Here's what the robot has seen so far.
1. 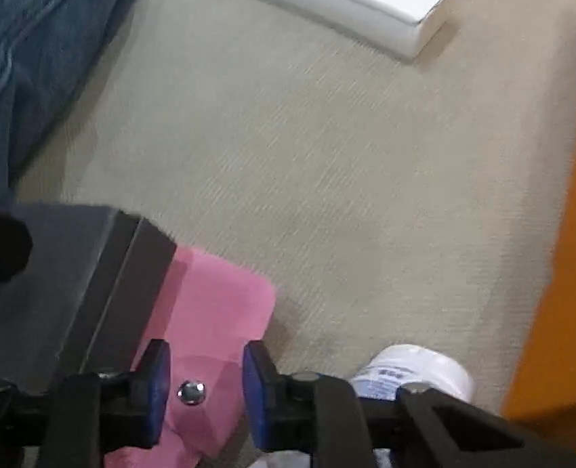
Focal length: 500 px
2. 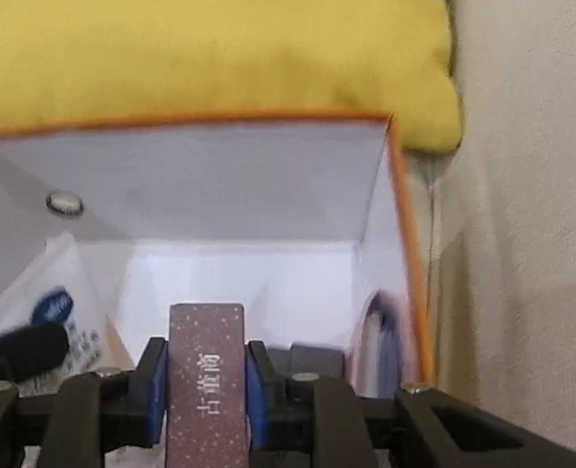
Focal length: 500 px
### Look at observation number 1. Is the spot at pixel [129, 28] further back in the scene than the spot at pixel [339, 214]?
yes

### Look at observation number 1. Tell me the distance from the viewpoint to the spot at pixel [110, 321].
15.6 cm

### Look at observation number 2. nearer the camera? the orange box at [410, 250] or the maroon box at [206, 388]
the maroon box

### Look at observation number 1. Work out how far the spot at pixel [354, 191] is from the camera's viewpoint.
24.1 cm

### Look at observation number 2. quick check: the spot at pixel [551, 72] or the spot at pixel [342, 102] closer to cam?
the spot at pixel [551, 72]

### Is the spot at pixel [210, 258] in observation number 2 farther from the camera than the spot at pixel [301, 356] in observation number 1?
yes

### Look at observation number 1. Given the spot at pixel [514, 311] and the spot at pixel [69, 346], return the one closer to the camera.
the spot at pixel [69, 346]

